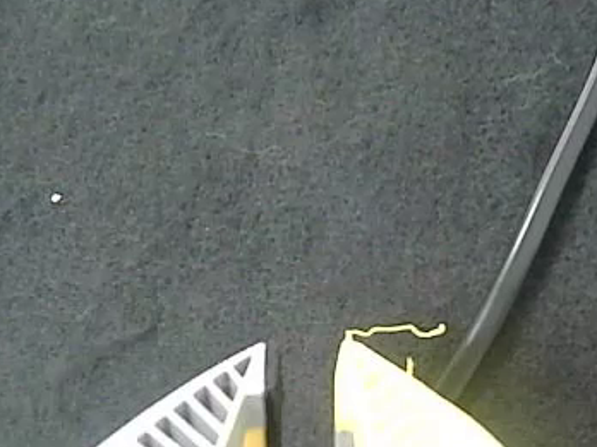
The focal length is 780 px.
- How far into the scene is point (x=506, y=120), counting from the camera? I need it in m. Reply in plain English.
- From the lens, point (x=506, y=120) is about 0.149 meters away.
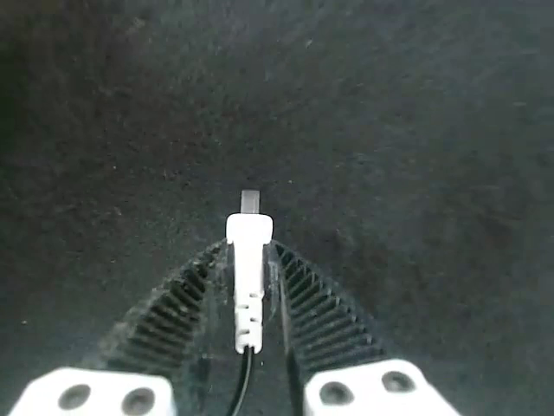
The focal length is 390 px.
- How far into the scene is point (x=486, y=311), counting from the camera? I need it in m. Reply in plain English.
- From the lens, point (x=486, y=311) is about 0.159 meters away.
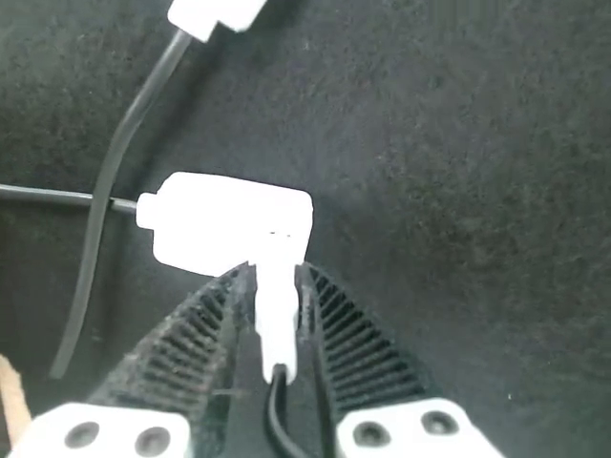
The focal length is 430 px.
- How far into the scene is point (x=61, y=362), counting from the camera? I need it in m. Reply in plain English.
- From the lens, point (x=61, y=362) is about 0.180 meters away.
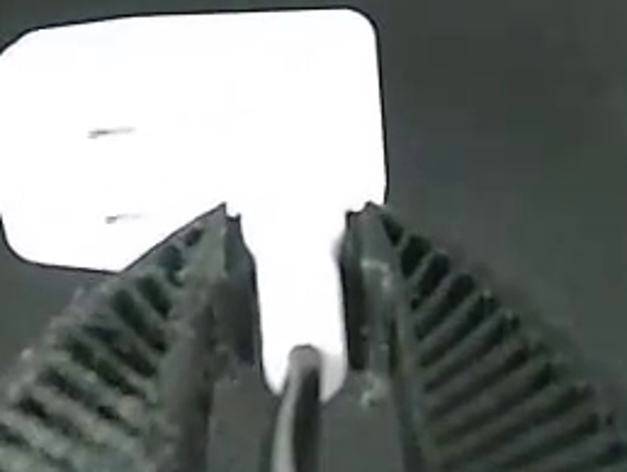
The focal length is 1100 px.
- How far into the scene is point (x=419, y=405), counting from the camera? I need it in m. Reply in plain English.
- From the lens, point (x=419, y=405) is about 0.101 meters away.
